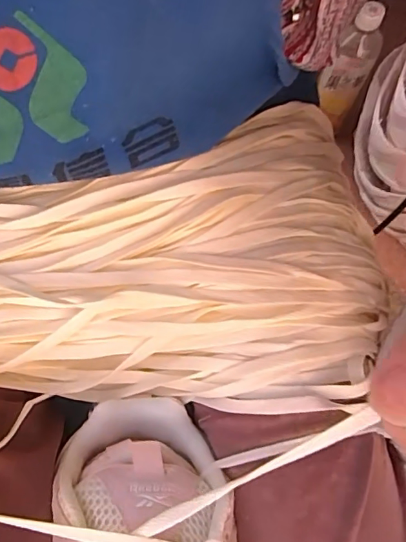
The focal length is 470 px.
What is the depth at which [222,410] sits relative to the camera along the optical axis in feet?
0.906

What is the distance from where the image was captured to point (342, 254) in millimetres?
301

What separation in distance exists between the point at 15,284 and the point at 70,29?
127mm

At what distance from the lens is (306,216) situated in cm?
30.0

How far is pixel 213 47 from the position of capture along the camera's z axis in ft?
0.782

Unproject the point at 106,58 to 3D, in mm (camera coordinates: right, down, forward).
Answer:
(-46, -95, 220)

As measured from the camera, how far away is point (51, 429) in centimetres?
27.5

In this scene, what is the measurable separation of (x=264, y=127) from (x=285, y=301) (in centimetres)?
11.2

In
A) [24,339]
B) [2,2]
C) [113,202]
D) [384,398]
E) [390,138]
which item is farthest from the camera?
[390,138]

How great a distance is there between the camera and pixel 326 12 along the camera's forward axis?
24.4 centimetres

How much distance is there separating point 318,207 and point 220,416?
0.457 ft

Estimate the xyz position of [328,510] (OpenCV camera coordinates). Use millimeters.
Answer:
(60, 120, 240)

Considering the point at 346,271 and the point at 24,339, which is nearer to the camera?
the point at 24,339

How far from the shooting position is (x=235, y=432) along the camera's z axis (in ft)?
0.876

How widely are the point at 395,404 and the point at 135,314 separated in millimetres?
157

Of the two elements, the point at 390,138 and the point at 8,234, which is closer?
the point at 8,234

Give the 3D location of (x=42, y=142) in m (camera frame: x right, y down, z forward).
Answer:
(-0.082, -0.064, 0.234)

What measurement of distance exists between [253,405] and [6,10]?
0.746 feet

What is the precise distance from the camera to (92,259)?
10.63 inches

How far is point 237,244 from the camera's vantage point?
11.05 inches

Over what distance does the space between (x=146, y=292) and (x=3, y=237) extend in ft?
0.287

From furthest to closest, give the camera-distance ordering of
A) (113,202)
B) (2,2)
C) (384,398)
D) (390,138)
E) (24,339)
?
(390,138) → (113,202) → (24,339) → (2,2) → (384,398)

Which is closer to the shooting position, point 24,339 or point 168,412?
point 24,339
